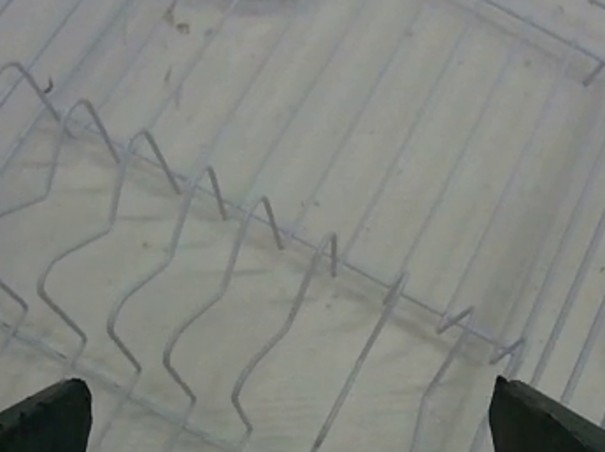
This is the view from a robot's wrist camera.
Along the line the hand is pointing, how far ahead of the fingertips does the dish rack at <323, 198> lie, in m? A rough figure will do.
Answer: 0.22 m.
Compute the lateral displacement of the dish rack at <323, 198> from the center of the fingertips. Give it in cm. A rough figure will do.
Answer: 1 cm to the right.
